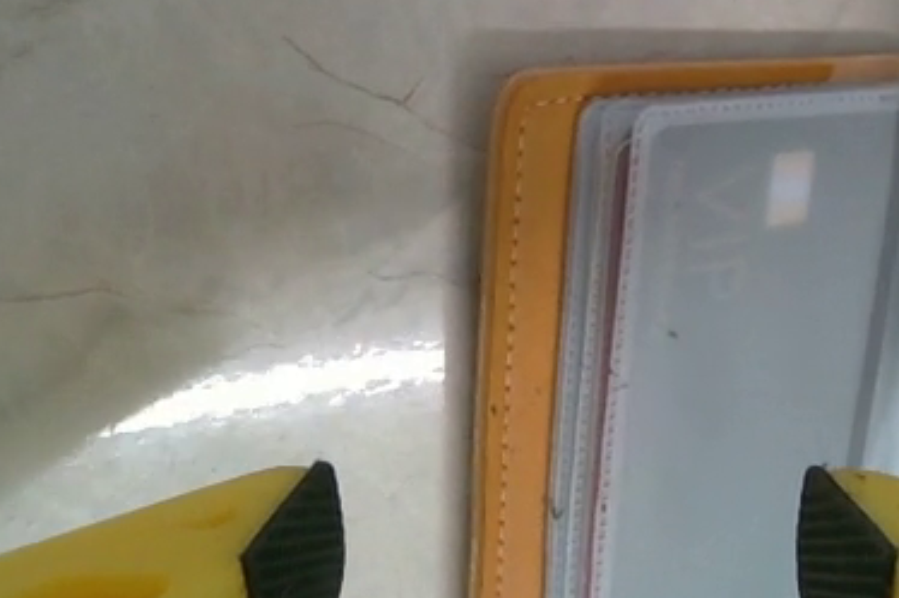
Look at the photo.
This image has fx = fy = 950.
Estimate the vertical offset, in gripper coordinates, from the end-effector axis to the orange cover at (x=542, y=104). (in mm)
Up 27 mm.
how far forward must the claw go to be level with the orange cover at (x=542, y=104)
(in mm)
About 41 mm.
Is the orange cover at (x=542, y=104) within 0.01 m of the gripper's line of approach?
No.
